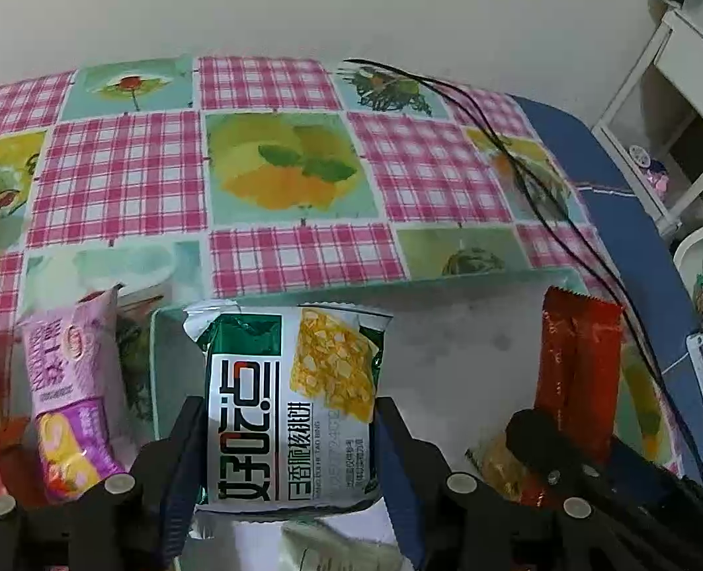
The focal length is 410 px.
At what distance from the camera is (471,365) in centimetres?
24.4

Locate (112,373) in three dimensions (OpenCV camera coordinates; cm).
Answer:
(-10.4, 3.9, 15.4)

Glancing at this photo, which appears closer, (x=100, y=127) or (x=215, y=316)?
(x=215, y=316)

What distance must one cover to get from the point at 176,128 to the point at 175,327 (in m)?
0.173

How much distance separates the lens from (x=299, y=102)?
32.6 centimetres

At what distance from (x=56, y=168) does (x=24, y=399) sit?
16.9 cm

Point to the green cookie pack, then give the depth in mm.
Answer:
(291, 404), 109 mm

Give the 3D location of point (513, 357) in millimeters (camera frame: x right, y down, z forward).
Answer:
(111, 47, 257)

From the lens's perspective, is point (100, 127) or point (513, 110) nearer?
point (100, 127)

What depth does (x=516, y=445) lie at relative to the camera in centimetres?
14.3

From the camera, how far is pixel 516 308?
276mm

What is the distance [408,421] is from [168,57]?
375 millimetres

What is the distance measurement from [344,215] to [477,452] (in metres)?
0.175

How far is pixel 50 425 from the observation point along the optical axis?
13.1 cm

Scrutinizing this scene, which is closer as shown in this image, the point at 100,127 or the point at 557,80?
the point at 100,127

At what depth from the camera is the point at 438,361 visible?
23.8 centimetres

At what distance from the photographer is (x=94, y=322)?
0.518ft

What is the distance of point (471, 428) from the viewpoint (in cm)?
22.3
